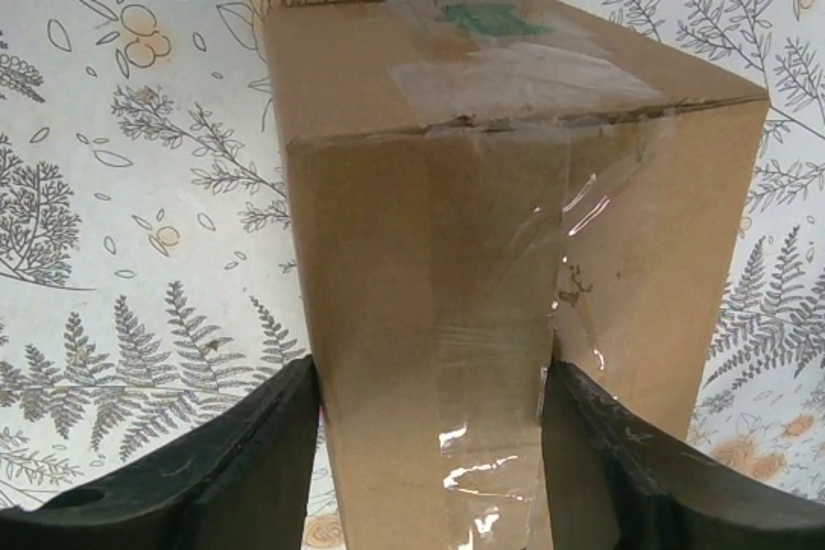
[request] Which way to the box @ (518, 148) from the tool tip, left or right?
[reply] right
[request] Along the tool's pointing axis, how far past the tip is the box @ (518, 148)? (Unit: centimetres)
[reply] 1.1
